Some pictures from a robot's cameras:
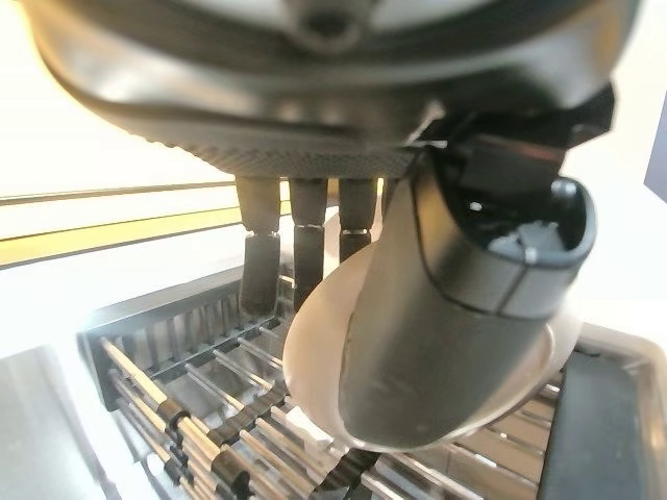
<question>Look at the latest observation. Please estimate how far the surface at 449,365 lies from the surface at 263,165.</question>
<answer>61 mm</answer>
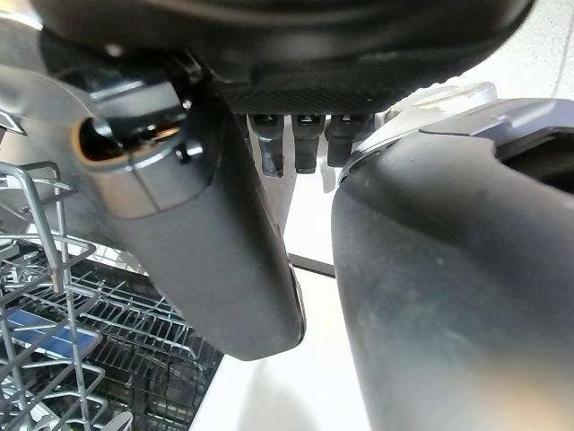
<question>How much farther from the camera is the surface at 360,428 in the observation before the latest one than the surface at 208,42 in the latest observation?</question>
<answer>52 mm</answer>
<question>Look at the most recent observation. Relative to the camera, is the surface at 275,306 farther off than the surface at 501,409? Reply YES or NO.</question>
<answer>YES</answer>
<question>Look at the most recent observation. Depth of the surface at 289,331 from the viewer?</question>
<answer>88 mm</answer>
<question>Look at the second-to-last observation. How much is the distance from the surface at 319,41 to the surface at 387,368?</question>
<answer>66 mm</answer>
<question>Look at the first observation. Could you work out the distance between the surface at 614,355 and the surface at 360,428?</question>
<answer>176 mm</answer>
